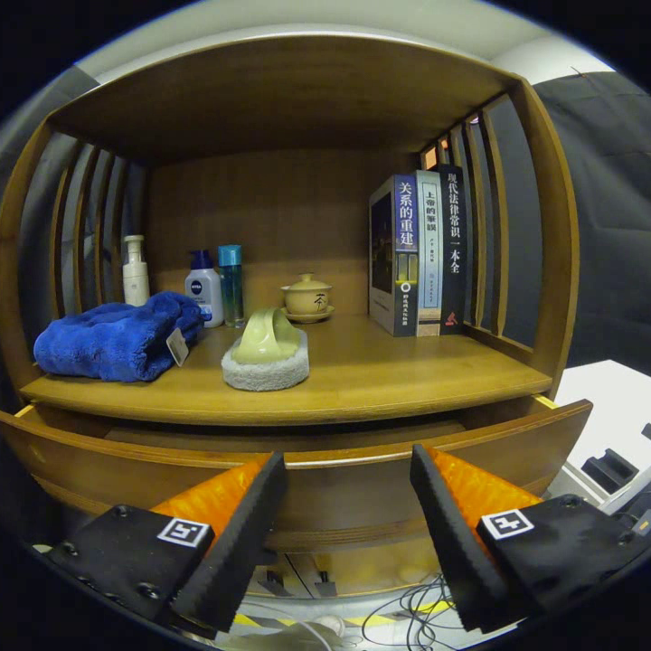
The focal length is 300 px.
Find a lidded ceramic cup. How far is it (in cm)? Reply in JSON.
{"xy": [308, 297], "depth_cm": 44.6}
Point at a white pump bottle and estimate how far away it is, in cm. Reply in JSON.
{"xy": [136, 271], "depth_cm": 38.8}
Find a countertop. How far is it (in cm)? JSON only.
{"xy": [390, 379], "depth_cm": 24.7}
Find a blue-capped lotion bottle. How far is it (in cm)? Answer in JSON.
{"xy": [203, 288], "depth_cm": 42.4}
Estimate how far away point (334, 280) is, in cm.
53.1
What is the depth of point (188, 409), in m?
0.191
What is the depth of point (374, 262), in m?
0.473
